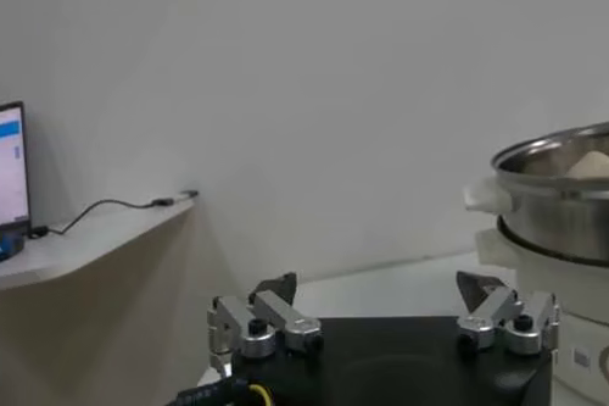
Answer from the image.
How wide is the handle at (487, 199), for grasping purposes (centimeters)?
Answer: Around 4.2 cm.
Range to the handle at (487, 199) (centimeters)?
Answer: Around 40.5 cm.
